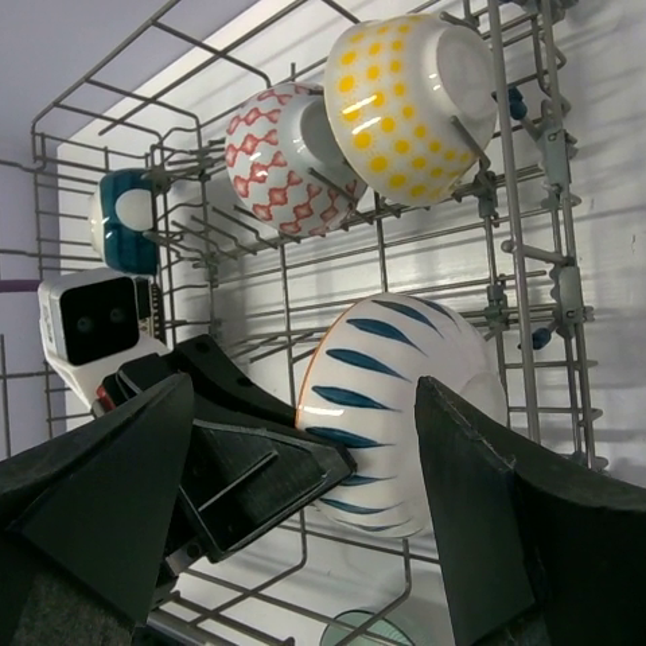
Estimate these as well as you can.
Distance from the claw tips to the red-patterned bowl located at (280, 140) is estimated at two hundred forty-four millimetres.
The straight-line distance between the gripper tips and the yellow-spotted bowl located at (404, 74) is two hundred one millimetres.
